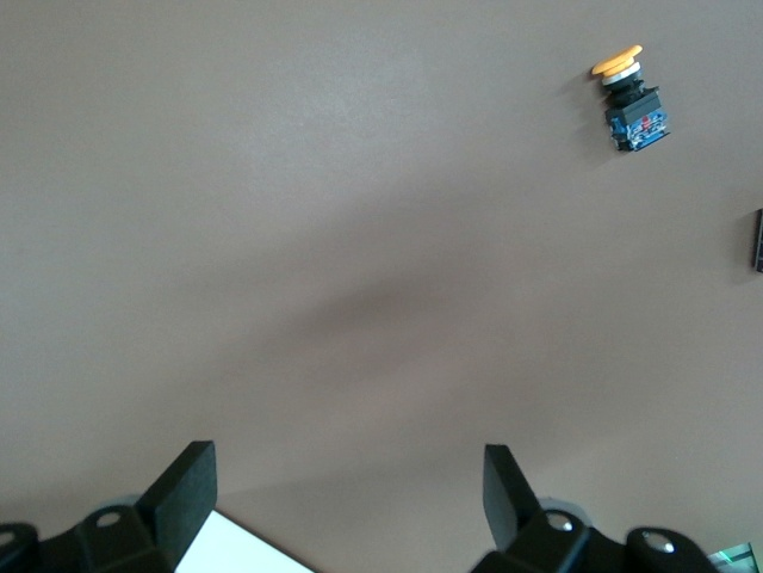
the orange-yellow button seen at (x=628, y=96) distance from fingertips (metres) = 0.382
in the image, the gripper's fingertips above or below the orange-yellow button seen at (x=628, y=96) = below
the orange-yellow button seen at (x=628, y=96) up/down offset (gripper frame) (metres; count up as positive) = 0.195
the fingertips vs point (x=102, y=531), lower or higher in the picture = higher
